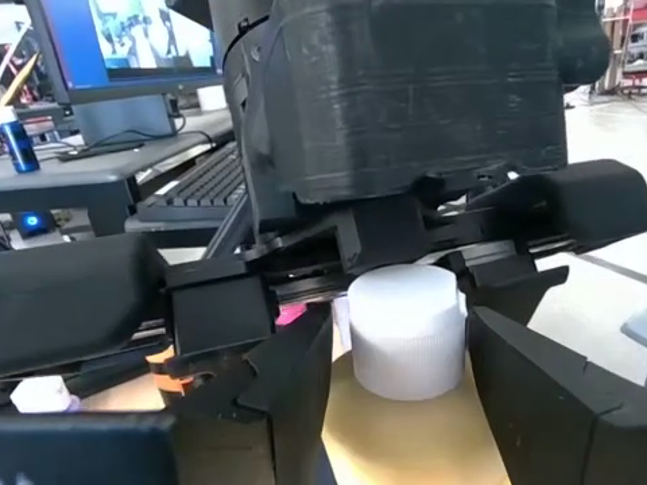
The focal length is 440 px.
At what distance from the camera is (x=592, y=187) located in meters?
0.123

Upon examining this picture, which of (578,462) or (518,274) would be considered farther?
(518,274)

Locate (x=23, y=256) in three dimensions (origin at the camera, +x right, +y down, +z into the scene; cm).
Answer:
(-6.5, 0.3, 10.0)

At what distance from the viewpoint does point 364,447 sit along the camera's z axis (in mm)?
93

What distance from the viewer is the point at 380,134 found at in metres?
0.070

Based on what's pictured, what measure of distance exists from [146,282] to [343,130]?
6.0 cm

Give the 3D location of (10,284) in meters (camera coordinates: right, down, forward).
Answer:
(-0.063, 0.009, 0.094)

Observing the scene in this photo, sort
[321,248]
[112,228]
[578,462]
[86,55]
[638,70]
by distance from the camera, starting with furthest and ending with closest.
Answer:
[638,70] → [112,228] → [86,55] → [321,248] → [578,462]

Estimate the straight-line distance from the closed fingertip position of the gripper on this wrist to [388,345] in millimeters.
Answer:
15

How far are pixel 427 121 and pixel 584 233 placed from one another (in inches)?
3.11

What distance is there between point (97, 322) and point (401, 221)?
72mm

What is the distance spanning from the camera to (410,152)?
0.071 meters

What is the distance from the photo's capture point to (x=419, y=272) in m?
0.107

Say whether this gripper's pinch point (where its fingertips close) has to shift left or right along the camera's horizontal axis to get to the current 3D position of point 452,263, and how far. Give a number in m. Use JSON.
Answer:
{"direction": "right", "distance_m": 0.020}

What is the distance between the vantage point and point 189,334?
0.109 metres

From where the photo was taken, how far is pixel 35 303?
9.4 cm

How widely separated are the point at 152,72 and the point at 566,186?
0.803 metres

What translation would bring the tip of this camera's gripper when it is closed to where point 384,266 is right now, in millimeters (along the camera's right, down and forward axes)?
(-4, -14, 5)

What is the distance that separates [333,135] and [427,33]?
22 mm

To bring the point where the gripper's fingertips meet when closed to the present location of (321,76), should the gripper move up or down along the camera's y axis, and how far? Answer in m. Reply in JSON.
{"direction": "up", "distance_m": 0.047}

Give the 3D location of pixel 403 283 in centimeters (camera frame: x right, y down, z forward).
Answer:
(1.9, 1.0, 10.3)

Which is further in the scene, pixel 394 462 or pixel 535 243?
pixel 535 243

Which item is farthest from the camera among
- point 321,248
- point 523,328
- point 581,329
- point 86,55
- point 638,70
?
point 638,70

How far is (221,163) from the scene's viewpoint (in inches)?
33.14

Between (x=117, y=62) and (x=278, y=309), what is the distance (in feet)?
2.336

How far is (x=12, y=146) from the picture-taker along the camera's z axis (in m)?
0.702

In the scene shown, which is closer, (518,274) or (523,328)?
(523,328)
